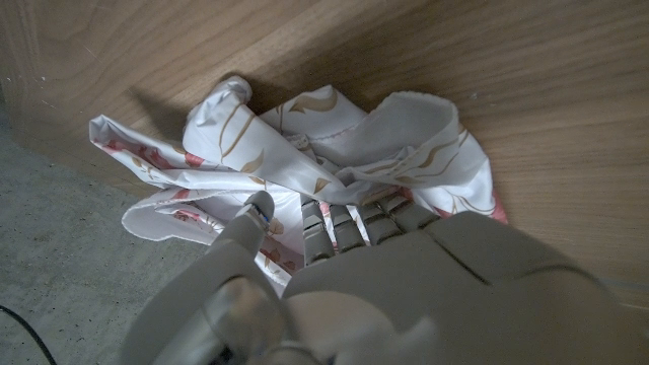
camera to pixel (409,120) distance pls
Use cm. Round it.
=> about 11cm
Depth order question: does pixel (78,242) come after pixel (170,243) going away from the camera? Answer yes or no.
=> no
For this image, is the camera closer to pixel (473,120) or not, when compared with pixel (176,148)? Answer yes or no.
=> yes
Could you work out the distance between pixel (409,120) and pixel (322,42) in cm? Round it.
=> about 5cm
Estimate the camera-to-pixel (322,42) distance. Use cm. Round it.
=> about 10cm
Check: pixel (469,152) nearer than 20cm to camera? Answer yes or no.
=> yes
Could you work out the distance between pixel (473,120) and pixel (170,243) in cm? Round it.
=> about 117cm
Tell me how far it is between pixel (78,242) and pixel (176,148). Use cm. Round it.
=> about 96cm
